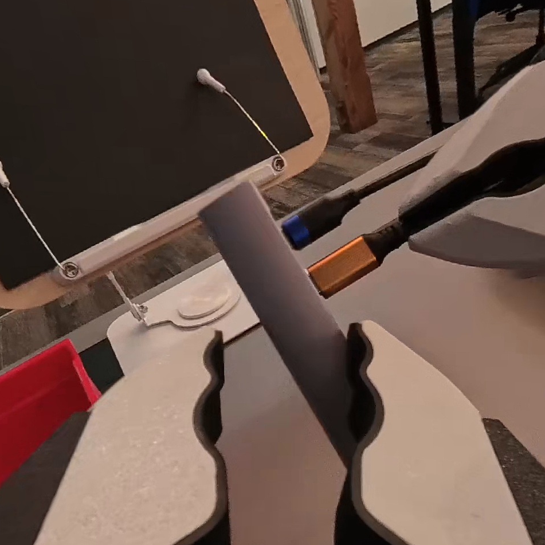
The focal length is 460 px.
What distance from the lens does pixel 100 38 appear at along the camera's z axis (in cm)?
39.7

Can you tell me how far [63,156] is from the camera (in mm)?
382

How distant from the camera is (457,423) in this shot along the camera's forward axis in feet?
0.28

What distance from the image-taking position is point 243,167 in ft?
1.38

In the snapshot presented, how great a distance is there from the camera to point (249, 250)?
0.13m

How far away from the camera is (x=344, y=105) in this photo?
10.514 feet

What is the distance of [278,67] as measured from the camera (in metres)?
0.44

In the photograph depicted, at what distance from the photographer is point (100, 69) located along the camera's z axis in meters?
0.40

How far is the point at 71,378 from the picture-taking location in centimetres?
35.7
